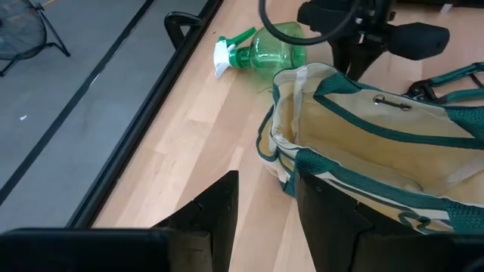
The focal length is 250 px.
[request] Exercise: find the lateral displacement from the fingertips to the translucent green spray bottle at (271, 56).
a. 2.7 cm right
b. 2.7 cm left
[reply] a
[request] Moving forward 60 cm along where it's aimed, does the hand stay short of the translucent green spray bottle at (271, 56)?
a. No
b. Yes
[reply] a
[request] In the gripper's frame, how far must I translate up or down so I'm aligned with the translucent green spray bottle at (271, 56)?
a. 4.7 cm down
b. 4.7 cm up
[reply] b
